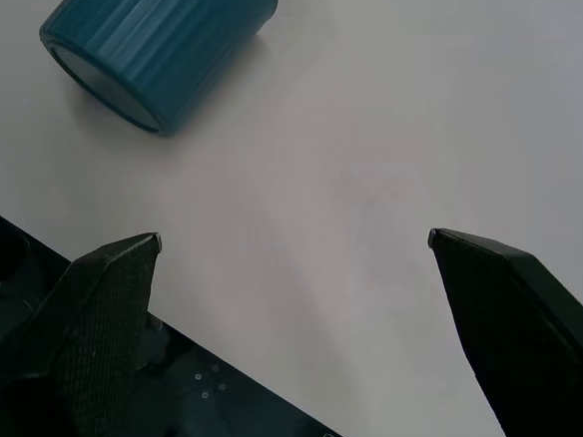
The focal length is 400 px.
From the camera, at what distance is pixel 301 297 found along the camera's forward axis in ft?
0.623

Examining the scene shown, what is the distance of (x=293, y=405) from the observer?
0.178m

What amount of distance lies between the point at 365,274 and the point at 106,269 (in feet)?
0.459

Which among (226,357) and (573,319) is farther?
(226,357)

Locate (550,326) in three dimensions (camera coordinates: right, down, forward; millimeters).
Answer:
(40, 17, 62)

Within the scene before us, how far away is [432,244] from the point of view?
4.12 inches

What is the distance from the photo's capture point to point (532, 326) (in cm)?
6.5

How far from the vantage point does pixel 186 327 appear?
18.9cm

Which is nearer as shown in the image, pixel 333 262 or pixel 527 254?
pixel 527 254

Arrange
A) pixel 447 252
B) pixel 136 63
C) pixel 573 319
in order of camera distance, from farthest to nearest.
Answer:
1. pixel 136 63
2. pixel 447 252
3. pixel 573 319

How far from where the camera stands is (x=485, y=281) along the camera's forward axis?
78mm

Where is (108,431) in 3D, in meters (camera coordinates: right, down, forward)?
(-0.031, 0.036, 0.066)

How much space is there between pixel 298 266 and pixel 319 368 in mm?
48

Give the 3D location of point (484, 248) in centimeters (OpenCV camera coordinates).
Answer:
(3.9, 0.6, 7.9)

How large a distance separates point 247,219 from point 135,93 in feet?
0.257

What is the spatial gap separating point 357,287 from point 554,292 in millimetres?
125

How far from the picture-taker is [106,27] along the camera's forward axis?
0.148 m

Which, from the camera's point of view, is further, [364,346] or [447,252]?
[364,346]

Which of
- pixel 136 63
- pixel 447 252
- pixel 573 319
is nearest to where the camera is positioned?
pixel 573 319

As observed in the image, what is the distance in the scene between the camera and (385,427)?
168 millimetres

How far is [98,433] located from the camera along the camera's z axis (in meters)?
0.063

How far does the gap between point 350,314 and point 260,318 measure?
43 mm
